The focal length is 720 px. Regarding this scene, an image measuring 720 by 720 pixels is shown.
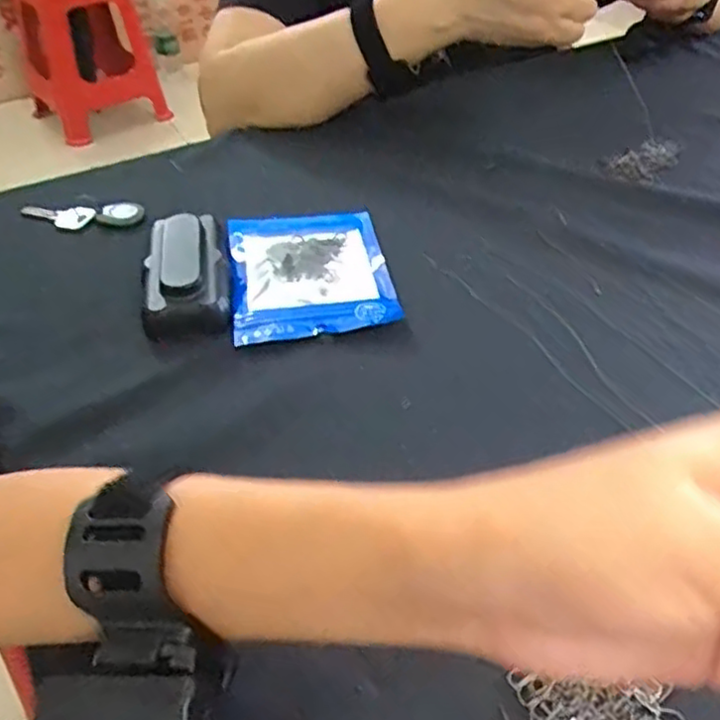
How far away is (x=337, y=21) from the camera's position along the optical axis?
657 millimetres

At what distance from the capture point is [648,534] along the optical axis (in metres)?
0.143

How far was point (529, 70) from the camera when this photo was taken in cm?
72.5

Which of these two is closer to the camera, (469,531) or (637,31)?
(469,531)

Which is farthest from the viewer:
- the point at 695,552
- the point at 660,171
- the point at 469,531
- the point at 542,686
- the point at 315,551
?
the point at 660,171

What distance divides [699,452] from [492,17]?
19.32 inches

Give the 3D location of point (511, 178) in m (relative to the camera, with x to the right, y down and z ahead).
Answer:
(0.165, -0.198, 0.779)

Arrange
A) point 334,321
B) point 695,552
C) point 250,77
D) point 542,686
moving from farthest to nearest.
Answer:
1. point 250,77
2. point 334,321
3. point 542,686
4. point 695,552

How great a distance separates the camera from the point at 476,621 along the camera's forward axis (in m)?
0.174

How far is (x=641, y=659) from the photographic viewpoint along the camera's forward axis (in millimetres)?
158

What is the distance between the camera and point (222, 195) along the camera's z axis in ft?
2.219

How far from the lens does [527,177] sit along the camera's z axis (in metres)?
0.776

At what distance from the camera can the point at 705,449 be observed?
155 mm

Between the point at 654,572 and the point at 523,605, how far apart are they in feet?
0.095

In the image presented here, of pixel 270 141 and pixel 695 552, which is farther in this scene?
pixel 270 141

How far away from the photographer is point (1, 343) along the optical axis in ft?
2.783

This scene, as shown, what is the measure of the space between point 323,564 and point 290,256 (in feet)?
1.017

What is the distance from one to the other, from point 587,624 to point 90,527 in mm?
150

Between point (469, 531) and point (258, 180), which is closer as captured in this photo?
point (469, 531)

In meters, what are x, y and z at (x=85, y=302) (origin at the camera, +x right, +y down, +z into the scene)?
(-0.254, -0.053, 0.664)

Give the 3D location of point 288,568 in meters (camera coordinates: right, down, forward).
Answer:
(-0.021, 0.060, 0.205)

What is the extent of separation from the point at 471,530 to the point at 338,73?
65.1 centimetres

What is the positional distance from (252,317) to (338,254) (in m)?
0.085
